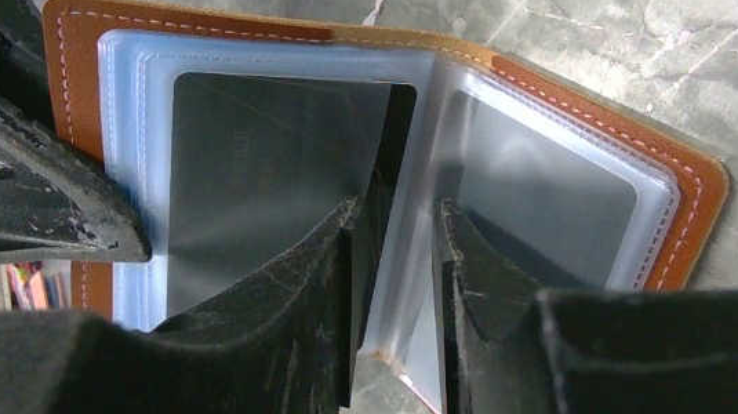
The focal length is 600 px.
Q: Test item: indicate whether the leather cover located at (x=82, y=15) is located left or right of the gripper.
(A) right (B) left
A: (B) left
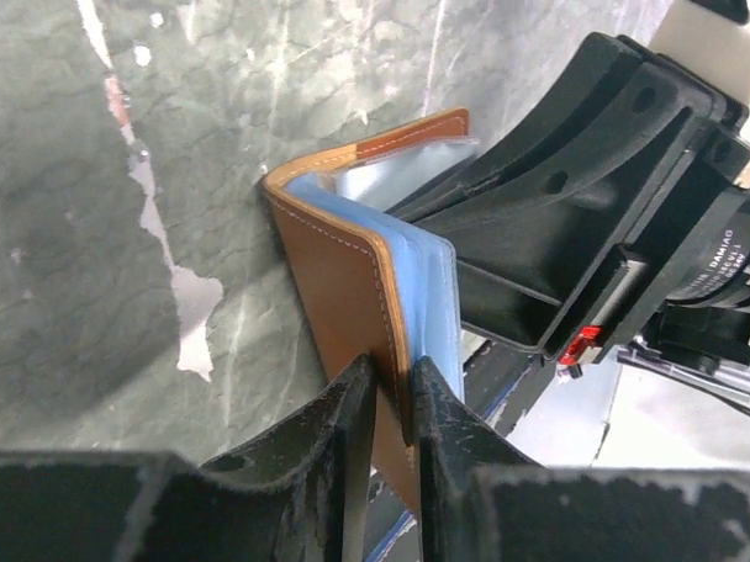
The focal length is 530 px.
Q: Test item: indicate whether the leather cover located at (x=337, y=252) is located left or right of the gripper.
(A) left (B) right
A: (A) left
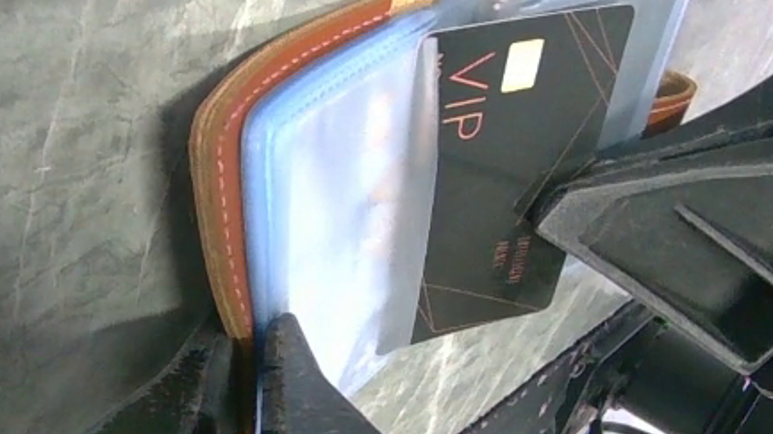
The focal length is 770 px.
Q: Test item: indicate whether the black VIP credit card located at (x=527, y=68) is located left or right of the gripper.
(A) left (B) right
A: (B) right
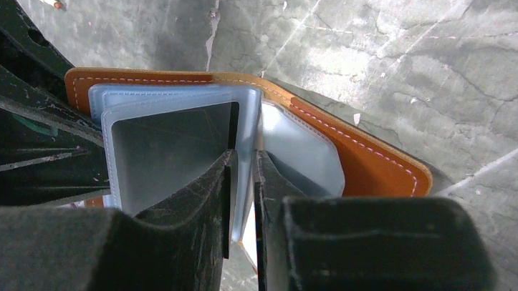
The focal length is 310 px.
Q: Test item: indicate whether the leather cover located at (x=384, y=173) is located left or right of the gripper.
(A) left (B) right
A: (B) right
